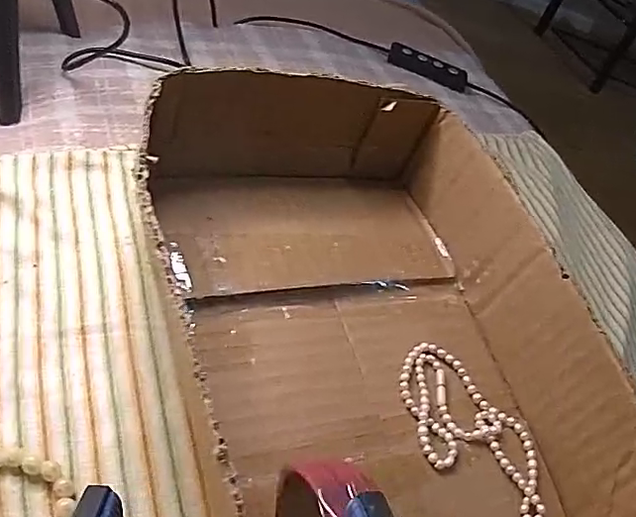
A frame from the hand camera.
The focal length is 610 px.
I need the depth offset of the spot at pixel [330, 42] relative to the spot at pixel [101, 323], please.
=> 0.243 m
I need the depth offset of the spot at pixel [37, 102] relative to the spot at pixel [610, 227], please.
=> -0.102 m
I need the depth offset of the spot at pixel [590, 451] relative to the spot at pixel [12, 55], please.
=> -0.062 m
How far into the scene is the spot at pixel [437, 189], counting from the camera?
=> 0.337 m
